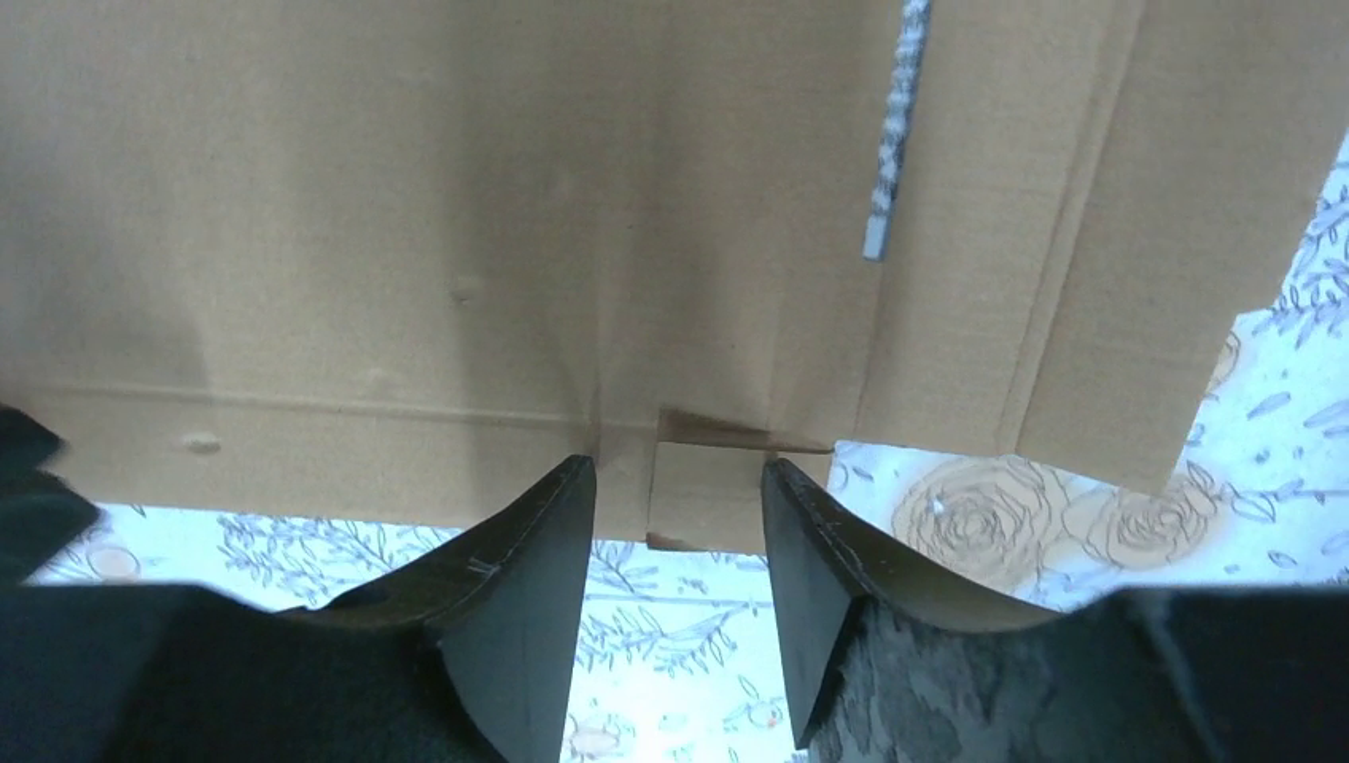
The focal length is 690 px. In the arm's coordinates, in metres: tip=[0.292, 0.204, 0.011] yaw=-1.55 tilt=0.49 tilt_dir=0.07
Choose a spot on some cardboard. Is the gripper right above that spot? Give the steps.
Cardboard: pixel (433, 242)
Going straight down, the gripper lands at: (678, 461)
Error right in the image ≈ -0.049 m
Error up in the image ≈ 0.049 m
Image right, in the arm's axes = (cos(yaw), sin(yaw)) = (cos(-1.55), sin(-1.55)) = (0.021, -1.000)
Image up, in the arm's axes = (-sin(yaw), cos(yaw)) = (1.000, 0.021)
Move = error right * image right + error up * image up = -0.049 * (0.021, -1.000) + 0.049 * (1.000, 0.021) = (0.048, 0.050) m
Target = tip + move = (0.292, 0.204) + (0.048, 0.050) = (0.340, 0.254) m
Length of the move = sqrt(0.048^2 + 0.050^2) = 0.069 m
Lined up (within 0.02 m)? 0.069 >= 0.02, so no
